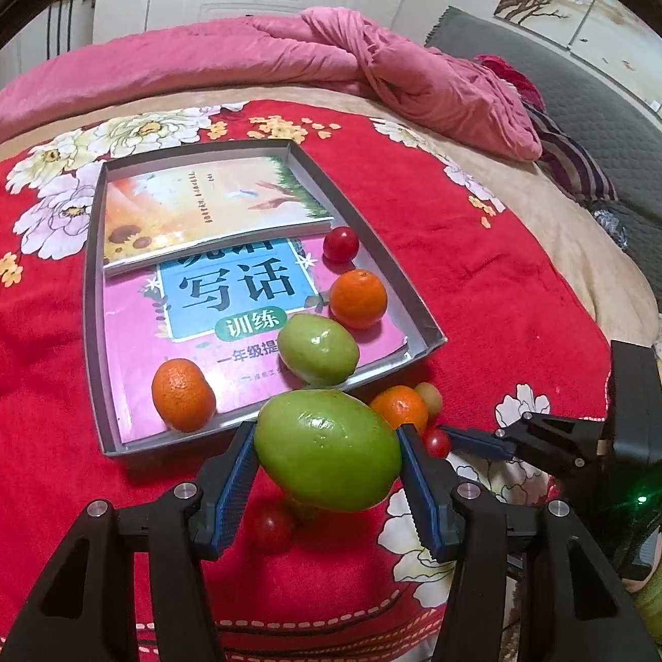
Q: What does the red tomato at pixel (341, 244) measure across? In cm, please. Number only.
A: 2.9
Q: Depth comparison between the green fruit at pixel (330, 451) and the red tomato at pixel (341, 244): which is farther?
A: red tomato
